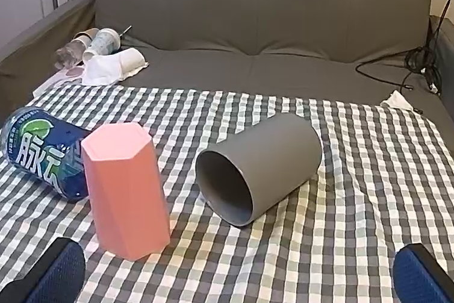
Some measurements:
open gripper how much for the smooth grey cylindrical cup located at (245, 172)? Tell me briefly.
About 0.066 meters.
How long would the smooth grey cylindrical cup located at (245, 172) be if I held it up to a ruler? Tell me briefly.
Estimated 0.119 meters.
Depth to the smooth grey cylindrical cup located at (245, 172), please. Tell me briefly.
Somewhere near 0.281 meters.
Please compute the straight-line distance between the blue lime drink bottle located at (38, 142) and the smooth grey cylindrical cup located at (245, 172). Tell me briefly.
Close to 0.196 meters.
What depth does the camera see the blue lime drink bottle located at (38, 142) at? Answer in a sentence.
The depth is 0.309 meters.
